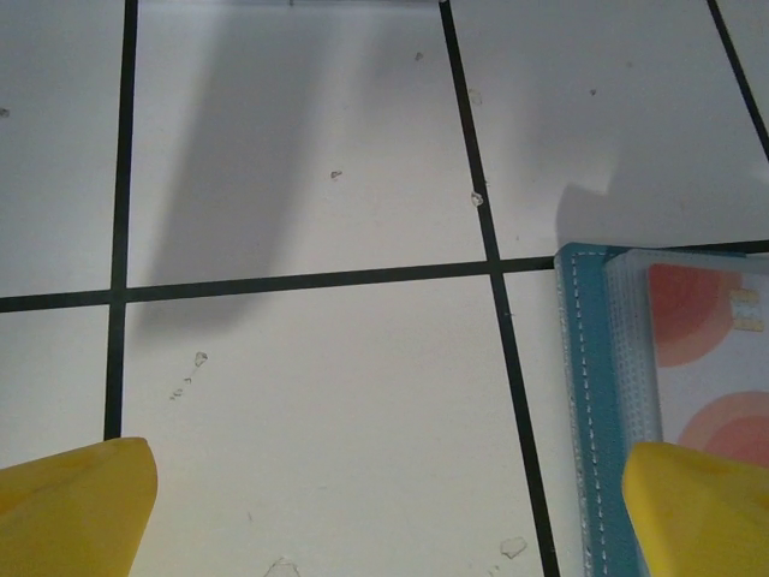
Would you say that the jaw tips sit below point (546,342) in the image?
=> Yes
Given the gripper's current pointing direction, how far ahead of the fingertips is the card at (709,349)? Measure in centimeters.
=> ~3.2cm
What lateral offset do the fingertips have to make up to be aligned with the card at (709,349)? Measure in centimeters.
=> Right by 8.1cm
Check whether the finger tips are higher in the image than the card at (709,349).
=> No
